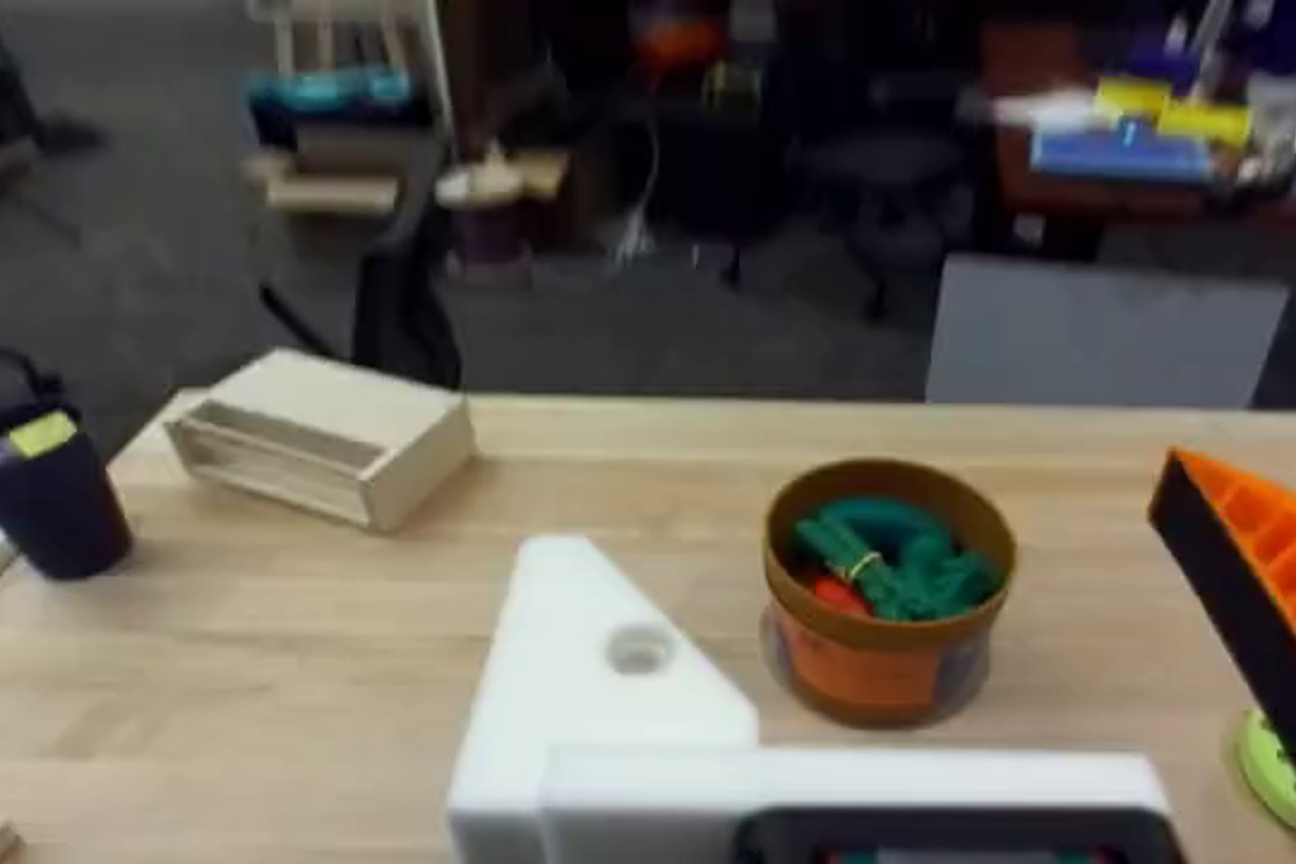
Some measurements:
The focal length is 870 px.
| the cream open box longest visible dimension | 20 cm |
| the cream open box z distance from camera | 63 cm |
